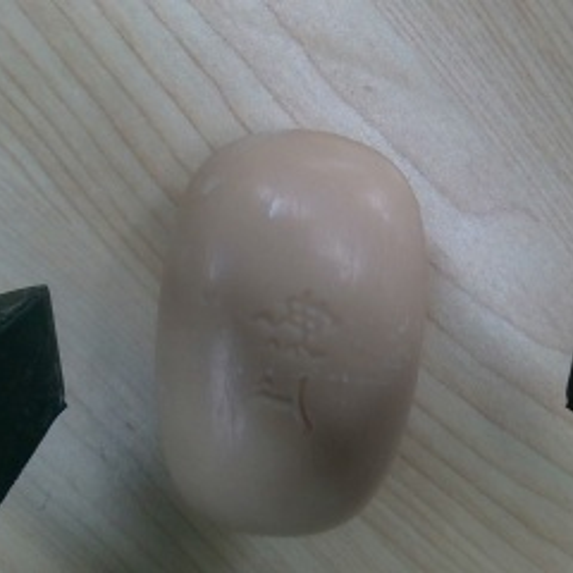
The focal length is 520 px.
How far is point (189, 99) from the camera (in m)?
0.119
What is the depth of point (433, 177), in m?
0.123
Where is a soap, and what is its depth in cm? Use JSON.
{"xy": [292, 318], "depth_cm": 10.1}
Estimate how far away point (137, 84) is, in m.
0.118
